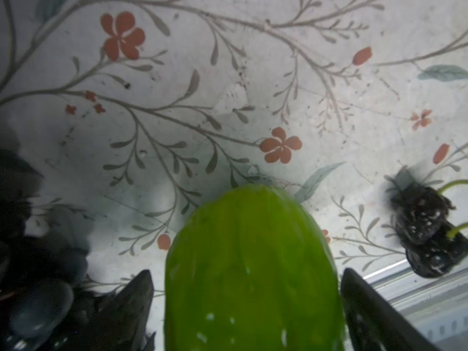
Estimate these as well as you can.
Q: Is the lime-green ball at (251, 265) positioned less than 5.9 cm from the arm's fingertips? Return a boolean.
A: True
